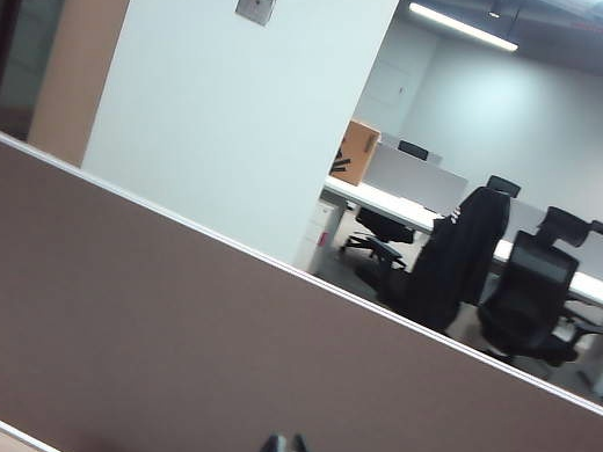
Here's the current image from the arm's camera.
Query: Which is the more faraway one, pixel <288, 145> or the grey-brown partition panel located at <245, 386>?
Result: pixel <288, 145>
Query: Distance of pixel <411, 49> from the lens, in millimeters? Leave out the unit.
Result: 5473
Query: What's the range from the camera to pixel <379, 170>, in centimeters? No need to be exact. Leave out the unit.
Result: 370
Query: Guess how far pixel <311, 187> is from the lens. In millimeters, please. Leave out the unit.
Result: 2262
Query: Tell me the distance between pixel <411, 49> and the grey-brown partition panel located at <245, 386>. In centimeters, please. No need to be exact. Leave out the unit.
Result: 544
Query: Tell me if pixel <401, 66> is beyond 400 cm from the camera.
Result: yes
